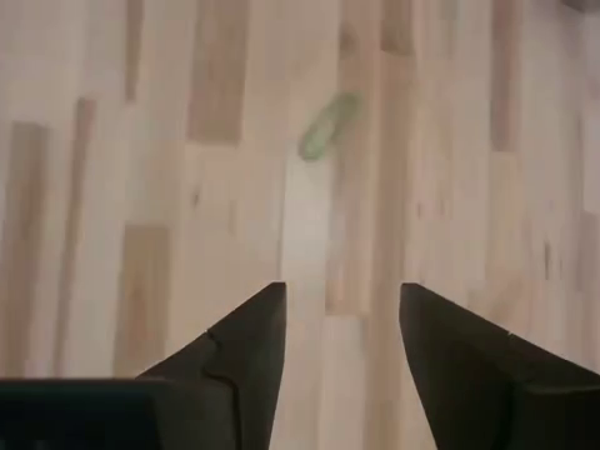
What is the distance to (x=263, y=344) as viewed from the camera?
2.89 inches

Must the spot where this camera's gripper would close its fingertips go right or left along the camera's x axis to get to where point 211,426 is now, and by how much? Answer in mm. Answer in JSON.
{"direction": "left", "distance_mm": 23}

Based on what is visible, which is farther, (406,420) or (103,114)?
(406,420)

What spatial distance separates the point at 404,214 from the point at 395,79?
13.4cm

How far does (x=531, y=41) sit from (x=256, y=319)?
0.504m

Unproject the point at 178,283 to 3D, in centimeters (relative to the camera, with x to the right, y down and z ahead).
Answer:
(-10.1, 4.8, 33.7)

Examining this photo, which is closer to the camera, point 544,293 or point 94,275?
point 94,275

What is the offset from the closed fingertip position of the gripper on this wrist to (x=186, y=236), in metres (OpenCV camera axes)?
(-0.107, -0.009, 0.232)

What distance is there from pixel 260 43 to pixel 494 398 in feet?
1.190

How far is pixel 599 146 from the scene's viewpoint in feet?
1.527

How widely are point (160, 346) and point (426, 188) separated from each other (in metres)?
0.286

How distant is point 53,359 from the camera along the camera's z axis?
0.311 metres

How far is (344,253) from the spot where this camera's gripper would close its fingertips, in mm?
270

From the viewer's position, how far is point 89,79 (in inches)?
12.83

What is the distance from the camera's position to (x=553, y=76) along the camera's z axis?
1.482 ft

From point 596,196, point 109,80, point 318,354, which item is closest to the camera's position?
point 109,80

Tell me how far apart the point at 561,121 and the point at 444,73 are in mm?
159

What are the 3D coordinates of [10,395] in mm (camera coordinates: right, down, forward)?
(-25, 15, 36)

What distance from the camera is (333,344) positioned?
1.217 feet

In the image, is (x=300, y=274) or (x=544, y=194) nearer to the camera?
(x=300, y=274)

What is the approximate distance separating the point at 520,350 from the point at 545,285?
439mm

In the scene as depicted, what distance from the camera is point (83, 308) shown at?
0.318 metres

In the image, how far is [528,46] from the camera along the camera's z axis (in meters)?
0.444

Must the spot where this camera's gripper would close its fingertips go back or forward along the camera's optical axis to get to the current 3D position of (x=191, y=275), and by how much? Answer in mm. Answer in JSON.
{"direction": "forward", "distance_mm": 232}

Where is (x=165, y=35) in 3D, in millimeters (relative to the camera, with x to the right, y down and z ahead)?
(-113, -160, 343)

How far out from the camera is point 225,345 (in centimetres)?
6.9

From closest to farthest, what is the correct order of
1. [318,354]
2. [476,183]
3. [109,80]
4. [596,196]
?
[109,80], [318,354], [476,183], [596,196]
